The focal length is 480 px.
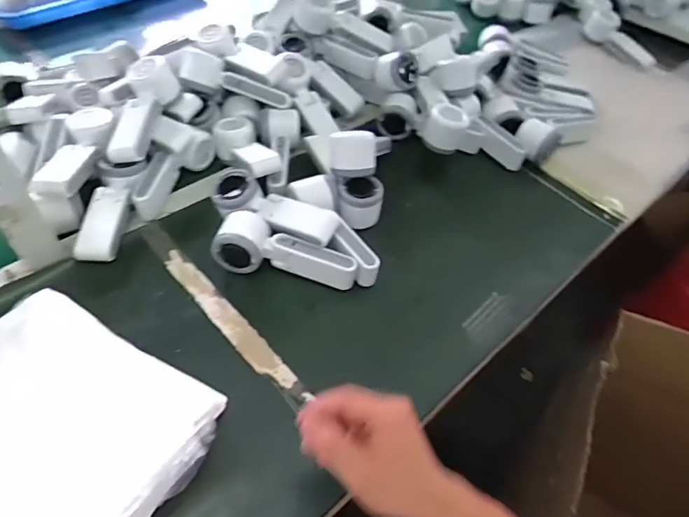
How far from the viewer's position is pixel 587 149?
874 millimetres

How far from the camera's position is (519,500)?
29.40 inches

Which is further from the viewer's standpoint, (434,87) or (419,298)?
(434,87)

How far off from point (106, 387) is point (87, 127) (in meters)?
0.38

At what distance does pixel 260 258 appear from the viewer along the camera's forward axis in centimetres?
55.7

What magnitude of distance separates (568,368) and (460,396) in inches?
16.04

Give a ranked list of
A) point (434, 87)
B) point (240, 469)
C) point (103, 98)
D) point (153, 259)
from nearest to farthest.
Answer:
point (240, 469), point (153, 259), point (103, 98), point (434, 87)

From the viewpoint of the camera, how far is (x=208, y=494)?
0.41 m

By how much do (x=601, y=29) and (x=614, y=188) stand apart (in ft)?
1.55

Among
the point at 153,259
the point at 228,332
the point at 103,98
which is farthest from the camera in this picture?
the point at 103,98

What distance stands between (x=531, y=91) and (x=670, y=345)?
0.51 meters

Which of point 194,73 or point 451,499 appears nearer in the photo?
point 451,499

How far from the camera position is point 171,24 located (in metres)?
1.12

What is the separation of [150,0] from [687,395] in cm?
141.9

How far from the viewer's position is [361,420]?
35.8 centimetres

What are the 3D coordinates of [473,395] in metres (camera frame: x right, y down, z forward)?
(0.272, 0.289, 1.010)

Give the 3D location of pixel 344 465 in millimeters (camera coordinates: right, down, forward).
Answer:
(0, 151, 349)

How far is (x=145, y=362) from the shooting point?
0.46 m

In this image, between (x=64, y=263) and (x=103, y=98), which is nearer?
(x=64, y=263)

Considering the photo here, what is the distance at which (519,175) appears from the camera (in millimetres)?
752

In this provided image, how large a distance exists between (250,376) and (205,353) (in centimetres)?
5.6

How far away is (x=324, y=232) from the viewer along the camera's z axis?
564mm

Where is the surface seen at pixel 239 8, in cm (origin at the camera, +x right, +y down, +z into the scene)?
(-25.6, -61.2, 117.1)
